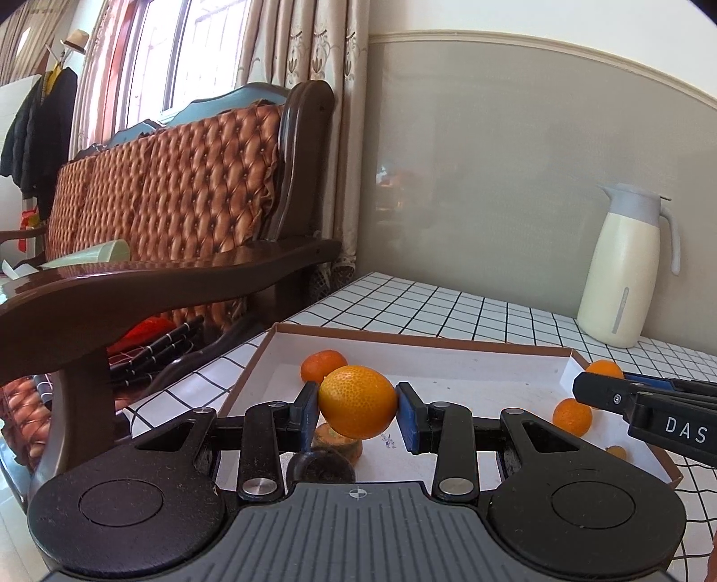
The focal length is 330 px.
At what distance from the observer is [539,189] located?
54.6cm

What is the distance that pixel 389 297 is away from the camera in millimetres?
569

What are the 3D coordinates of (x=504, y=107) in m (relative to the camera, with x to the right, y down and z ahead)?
(0.286, -0.395, 0.523)

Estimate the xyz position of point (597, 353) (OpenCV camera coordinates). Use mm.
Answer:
(369, 68, 420)

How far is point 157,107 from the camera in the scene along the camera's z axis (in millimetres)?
1064

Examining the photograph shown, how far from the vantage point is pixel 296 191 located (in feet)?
1.928

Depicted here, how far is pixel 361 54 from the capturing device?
560 millimetres

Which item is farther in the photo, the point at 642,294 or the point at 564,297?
the point at 564,297

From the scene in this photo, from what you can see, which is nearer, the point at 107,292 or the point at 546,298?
the point at 107,292

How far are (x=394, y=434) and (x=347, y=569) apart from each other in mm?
225

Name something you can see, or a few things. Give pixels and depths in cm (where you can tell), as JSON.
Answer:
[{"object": "small orange", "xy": [324, 365]}, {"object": "wooden sofa", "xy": [179, 215], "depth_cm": 64.7}, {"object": "shallow white box", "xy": [448, 372], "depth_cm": 33.0}]

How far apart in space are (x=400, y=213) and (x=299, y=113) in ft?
0.965

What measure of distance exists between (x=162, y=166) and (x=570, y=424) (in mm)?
947

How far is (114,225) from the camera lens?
2.571ft

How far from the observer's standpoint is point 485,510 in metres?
0.054

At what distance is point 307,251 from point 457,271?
1.007 ft

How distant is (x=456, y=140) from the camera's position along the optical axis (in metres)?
0.588

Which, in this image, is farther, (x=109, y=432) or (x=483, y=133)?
(x=483, y=133)
